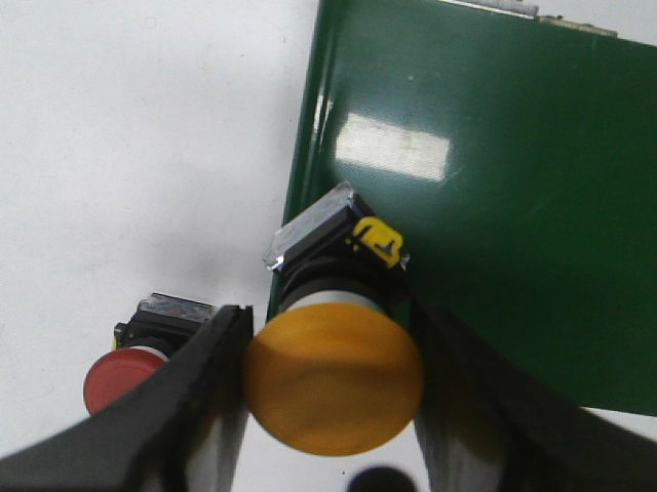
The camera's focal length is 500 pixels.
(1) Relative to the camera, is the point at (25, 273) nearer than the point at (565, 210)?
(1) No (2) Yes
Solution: 1
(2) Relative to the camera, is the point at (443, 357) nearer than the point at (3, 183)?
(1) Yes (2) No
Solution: 1
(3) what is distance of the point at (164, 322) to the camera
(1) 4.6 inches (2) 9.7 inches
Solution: 2
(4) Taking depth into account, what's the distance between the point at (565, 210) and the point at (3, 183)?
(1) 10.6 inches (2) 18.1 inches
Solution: 1
